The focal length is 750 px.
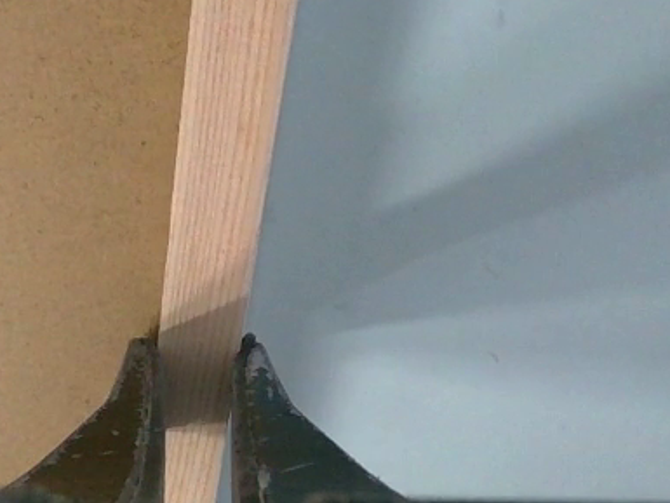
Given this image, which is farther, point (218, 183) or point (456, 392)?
point (456, 392)

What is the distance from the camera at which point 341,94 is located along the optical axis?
13.5 cm

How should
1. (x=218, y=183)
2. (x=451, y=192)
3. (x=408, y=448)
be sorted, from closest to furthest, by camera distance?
(x=218, y=183) → (x=451, y=192) → (x=408, y=448)

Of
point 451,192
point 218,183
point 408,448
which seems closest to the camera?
point 218,183

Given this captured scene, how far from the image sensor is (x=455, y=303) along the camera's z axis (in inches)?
6.03

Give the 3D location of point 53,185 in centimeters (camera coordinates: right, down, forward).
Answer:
(-5.4, -1.3, 13.6)

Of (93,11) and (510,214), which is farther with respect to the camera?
(510,214)

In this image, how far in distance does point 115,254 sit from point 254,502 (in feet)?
0.27

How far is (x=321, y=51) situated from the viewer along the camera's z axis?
0.13m

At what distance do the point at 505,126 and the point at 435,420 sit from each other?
6.5 cm

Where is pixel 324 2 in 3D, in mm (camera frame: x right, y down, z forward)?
(-2, -42, 128)

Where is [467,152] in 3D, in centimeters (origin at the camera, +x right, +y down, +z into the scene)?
(2.3, -1.8, 14.0)

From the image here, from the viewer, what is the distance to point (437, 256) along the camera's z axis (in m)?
0.15

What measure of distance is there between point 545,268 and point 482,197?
20mm

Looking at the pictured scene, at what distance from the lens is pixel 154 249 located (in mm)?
143

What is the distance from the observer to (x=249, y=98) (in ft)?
0.38

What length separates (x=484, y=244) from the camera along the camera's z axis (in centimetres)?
14.8

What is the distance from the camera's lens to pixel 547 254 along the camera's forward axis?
14.9 centimetres

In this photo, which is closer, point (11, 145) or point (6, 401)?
point (11, 145)

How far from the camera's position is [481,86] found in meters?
0.14

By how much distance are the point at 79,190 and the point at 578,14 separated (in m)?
0.09

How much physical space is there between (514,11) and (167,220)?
0.07m
